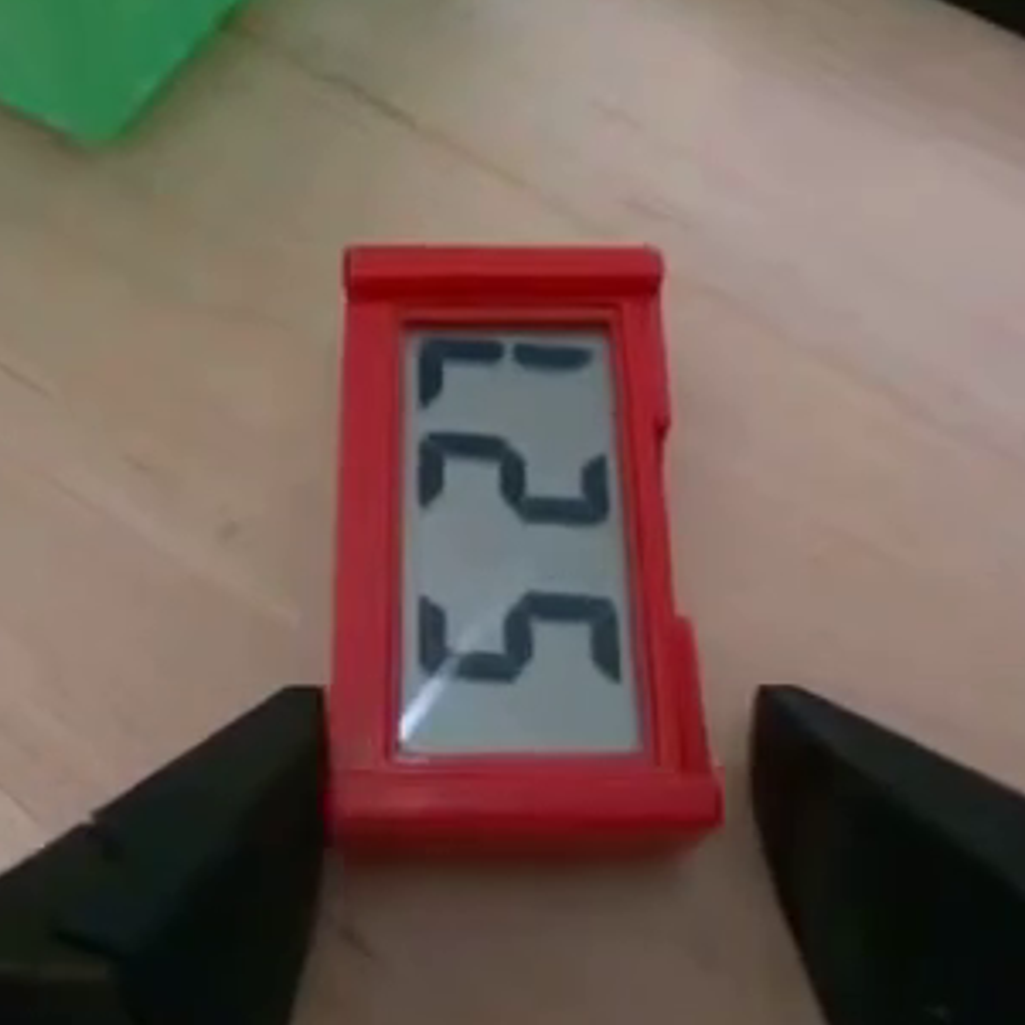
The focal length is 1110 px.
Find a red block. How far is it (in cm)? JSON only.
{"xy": [519, 536], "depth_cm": 11.3}
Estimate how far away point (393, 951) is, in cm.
10.8
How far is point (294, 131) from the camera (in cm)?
15.4
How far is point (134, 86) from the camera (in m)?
0.14
